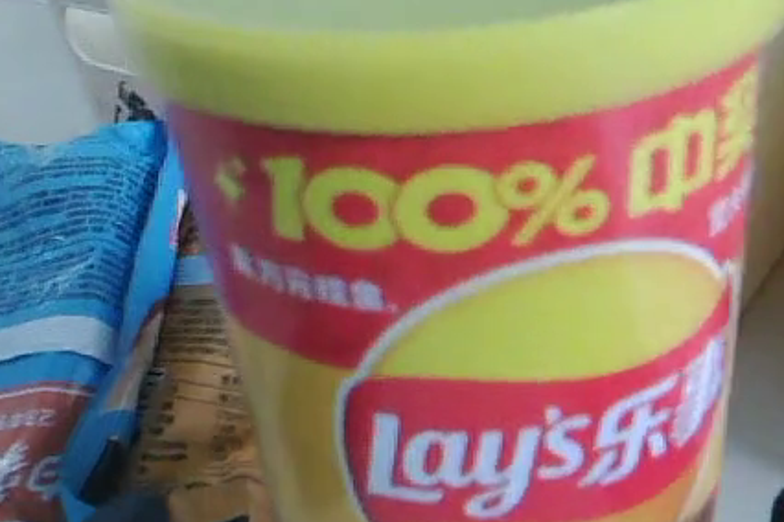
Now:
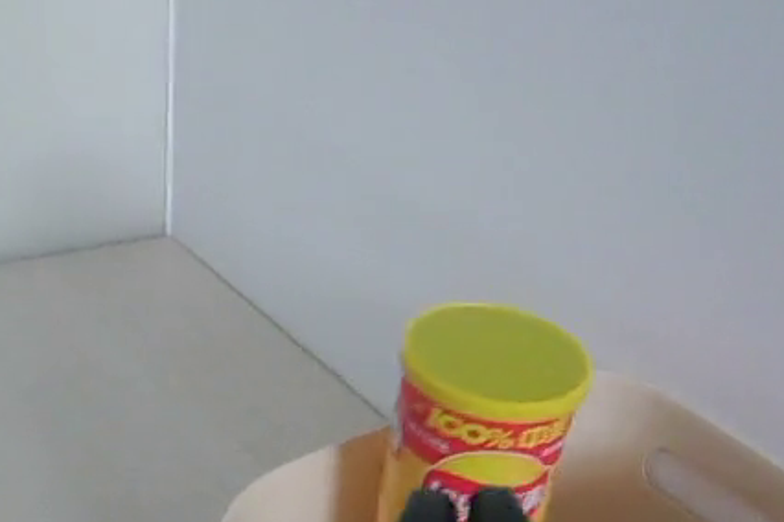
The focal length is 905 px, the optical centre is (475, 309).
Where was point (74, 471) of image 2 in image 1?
out of view
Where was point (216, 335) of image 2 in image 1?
[42, 31]
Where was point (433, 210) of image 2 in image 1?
out of view
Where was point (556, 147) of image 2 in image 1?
out of view
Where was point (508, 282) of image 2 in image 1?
out of view
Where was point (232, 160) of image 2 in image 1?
out of view
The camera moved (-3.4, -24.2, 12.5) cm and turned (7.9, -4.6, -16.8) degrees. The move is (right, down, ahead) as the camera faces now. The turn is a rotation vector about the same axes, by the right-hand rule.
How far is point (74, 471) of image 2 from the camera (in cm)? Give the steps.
Same point in image 1: out of view, so can't triangulate
Depth by eye ≈ 56.8 cm
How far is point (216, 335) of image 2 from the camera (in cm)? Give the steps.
Same point in image 1: (42, 31)
Lens distortion: small
Corrected for the turn = (42, 31) rotated by (-7.9, 4.6, 16.8) degrees = (215, 73)
Disparity in y = 73 − 335 = -262 px
Pixels from centre = 73 − 309 = -236 px
Depth = (focal length × move down − pixels from centre × move ahead) ÷ disparity = (905 × (-24.2) − (-236) × 12.5) ÷ (-262) = (-21901 − (-2950)) ÷ (-262) = -18951 ÷ (-262) = 72.3 cm
